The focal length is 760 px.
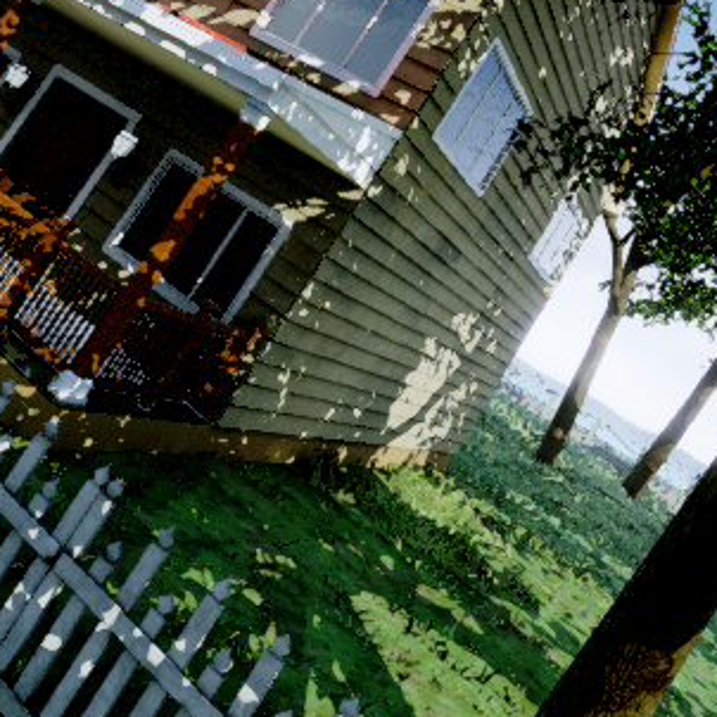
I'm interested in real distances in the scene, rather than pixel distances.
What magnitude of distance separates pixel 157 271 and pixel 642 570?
4.25 meters

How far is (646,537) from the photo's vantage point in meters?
23.5

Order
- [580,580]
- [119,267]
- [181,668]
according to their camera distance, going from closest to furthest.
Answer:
[181,668], [119,267], [580,580]

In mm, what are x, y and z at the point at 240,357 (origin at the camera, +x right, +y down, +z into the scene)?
(-1131, -68, 7994)

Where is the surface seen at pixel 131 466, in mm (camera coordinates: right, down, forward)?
(-1869, 850, 7055)

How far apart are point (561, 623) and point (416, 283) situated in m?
4.70

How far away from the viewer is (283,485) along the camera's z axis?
8.91 metres

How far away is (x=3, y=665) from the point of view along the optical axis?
3980 mm

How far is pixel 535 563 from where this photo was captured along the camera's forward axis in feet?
40.3

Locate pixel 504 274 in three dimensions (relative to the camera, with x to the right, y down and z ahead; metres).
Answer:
(2.41, -1.40, 12.15)

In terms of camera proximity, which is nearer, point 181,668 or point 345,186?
point 181,668

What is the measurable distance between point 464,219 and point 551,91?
7.24 ft

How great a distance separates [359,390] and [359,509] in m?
1.49

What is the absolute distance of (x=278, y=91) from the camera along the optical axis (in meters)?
6.03

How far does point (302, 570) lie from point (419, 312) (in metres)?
4.32

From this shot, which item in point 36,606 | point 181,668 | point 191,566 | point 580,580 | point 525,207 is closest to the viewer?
point 181,668

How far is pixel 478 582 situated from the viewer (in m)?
9.55

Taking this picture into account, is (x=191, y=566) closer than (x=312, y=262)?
Yes

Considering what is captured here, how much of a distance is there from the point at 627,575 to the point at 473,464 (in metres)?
4.08

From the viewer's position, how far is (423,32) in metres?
7.73

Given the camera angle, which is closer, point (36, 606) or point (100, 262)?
point (36, 606)

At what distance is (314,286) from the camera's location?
26.2 feet

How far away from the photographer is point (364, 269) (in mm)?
8568
